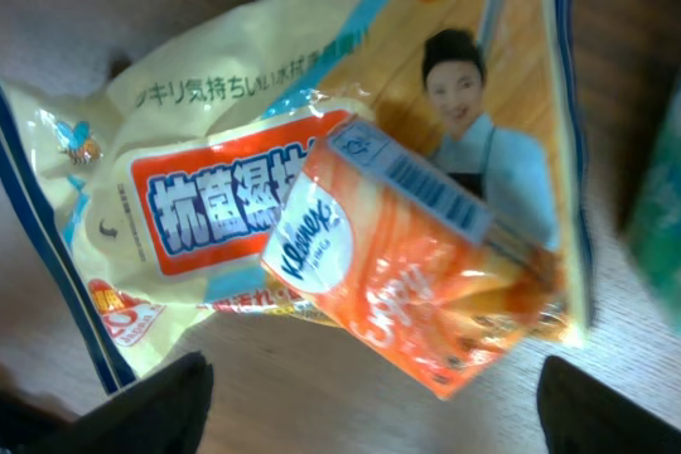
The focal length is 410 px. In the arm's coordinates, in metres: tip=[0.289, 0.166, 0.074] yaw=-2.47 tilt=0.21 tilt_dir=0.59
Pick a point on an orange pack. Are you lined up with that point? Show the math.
Orange pack: pixel (391, 247)
Going straight down, the gripper lands at: (388, 319)
Error right in the picture ≈ 0.001 m
Error up in the picture ≈ 0.022 m
Picture right, in the arm's axes = (cos(yaw), sin(yaw)) = (cos(-2.47), sin(-2.47)) = (-0.783, -0.622)
Picture up, in the arm's axes = (-sin(yaw), cos(yaw)) = (0.622, -0.783)
Move = error right × picture right + error up × picture up = 0.001 × (-0.783, -0.622) + 0.022 × (0.622, -0.783) = (0.013, -0.018) m
Goal = tip + move = (0.289, 0.166) + (0.013, -0.018) = (0.302, 0.148) m
Length of the move = √(0.013² + (-0.018)²) = 0.022 m
Lined up (within 0.02 m)? 0.022 ≥ 0.02, so no
